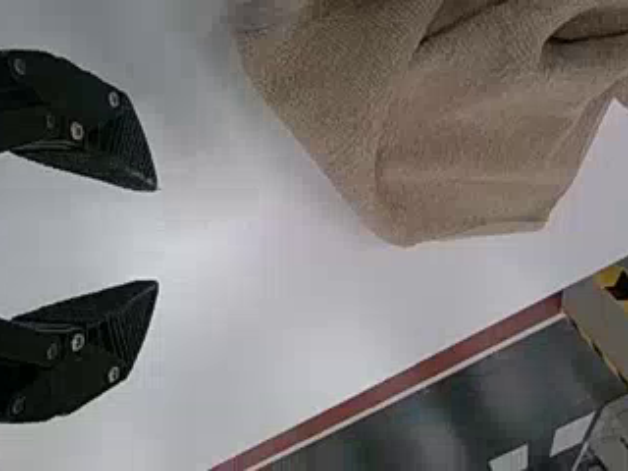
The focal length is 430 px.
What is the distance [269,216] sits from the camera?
0.895 ft

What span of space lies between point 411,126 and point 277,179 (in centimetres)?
8.5

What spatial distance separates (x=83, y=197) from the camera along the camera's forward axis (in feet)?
0.72

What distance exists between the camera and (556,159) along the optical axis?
283 millimetres

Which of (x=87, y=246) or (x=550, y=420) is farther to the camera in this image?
(x=550, y=420)

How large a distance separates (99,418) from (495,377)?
3453 millimetres

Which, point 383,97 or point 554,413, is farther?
point 554,413

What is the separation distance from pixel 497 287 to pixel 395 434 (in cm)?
347.9

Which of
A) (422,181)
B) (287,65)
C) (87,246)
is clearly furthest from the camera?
(422,181)

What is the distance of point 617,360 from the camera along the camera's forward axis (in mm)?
2318

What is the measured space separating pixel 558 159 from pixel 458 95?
101 millimetres

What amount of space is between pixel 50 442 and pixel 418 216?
375 millimetres

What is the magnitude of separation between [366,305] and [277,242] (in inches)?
5.06

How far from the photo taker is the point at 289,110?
0.22m

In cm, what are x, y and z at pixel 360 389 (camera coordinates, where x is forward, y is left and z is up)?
(50.2, -5.4, -18.1)

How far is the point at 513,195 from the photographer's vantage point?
308 millimetres

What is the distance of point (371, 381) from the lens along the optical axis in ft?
1.63

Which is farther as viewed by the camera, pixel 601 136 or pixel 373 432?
pixel 373 432

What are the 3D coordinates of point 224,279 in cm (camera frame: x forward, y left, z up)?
(30.1, 6.3, -3.1)

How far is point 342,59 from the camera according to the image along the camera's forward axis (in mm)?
206

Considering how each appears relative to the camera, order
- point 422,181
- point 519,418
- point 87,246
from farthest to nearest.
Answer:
point 519,418 > point 422,181 > point 87,246

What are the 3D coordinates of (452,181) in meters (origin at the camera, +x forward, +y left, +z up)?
(0.287, -0.093, 0.036)

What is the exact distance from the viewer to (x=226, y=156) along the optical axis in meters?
0.23
